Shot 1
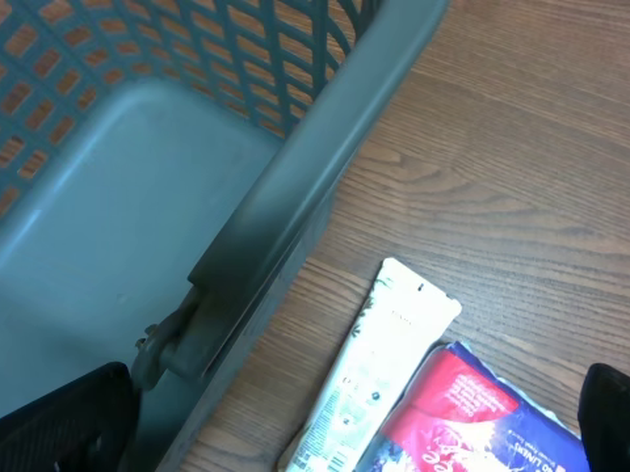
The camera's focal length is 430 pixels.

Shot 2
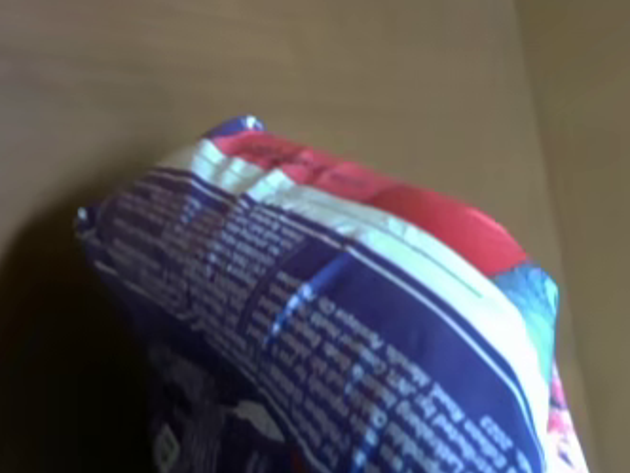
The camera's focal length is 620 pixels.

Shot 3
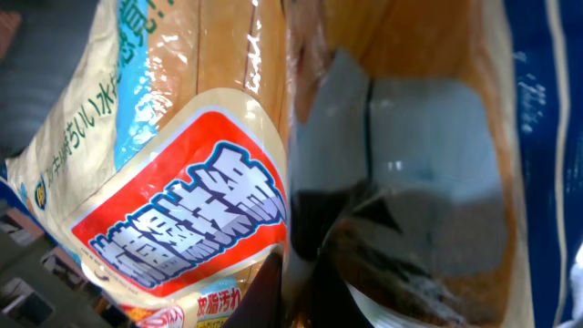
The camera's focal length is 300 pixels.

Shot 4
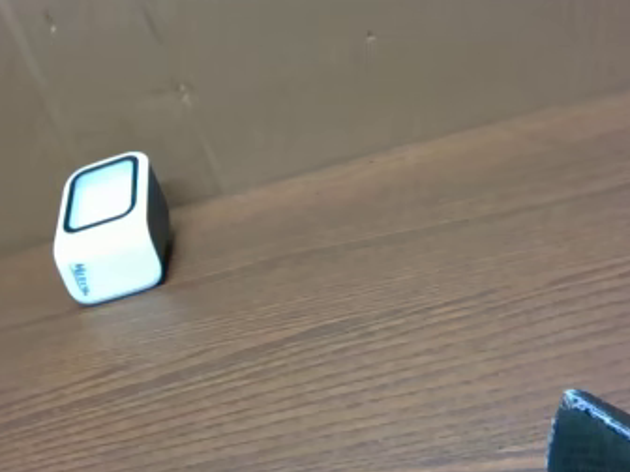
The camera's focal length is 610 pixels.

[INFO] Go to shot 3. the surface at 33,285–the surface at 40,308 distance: 12 mm.
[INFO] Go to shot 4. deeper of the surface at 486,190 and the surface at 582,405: The surface at 486,190.
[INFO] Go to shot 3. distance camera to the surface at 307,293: 76 mm.
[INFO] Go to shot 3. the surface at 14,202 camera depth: 151 mm.
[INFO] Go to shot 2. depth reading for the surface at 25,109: 145 mm.
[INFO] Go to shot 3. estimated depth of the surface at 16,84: 119 mm.
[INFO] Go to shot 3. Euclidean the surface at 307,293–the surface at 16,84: 140 mm.
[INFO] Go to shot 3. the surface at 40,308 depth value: 148 mm.
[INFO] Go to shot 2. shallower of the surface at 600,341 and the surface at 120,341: The surface at 120,341.
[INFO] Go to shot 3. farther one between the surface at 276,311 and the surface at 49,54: The surface at 49,54.
